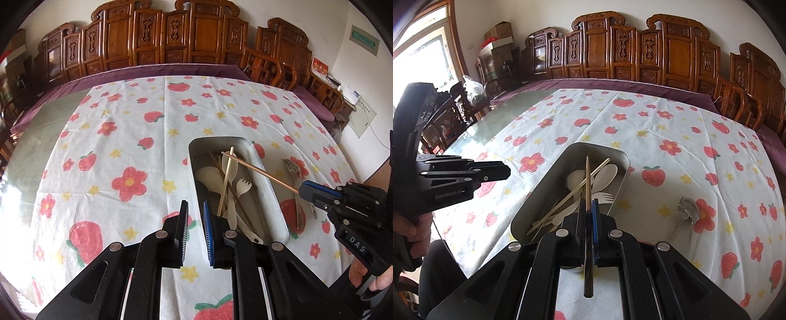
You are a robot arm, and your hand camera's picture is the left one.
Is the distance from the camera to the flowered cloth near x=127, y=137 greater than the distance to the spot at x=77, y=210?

yes

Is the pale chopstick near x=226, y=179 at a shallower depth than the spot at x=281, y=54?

yes

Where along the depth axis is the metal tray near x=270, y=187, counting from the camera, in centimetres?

~21.7 centimetres

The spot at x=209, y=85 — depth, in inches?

~20.0 inches

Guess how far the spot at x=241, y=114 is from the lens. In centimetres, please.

~41.7 centimetres

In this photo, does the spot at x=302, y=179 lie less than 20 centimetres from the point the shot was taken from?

no

